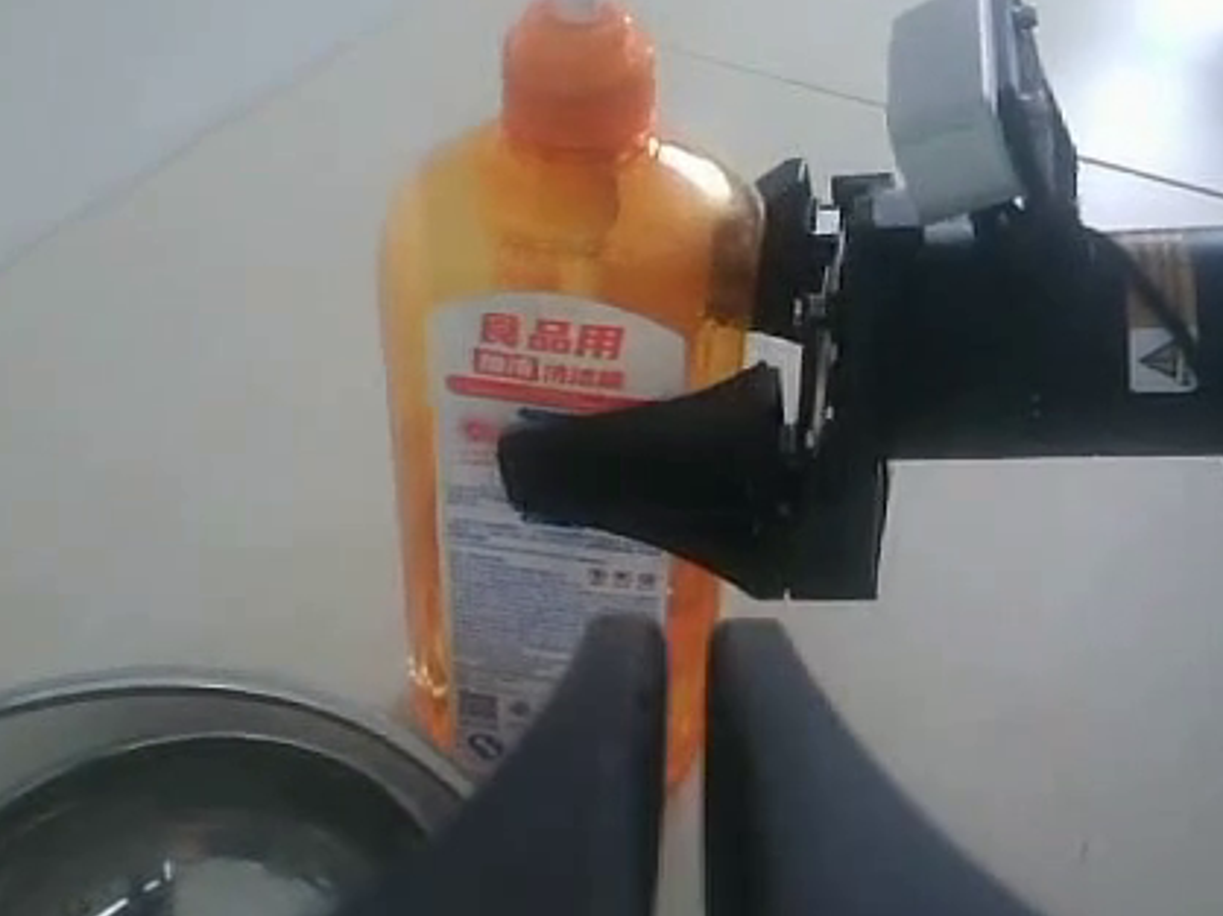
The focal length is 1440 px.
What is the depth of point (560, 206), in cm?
29.9
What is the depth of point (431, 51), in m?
0.810
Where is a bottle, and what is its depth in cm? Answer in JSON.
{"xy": [569, 250], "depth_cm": 30.1}
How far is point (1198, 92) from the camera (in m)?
0.829
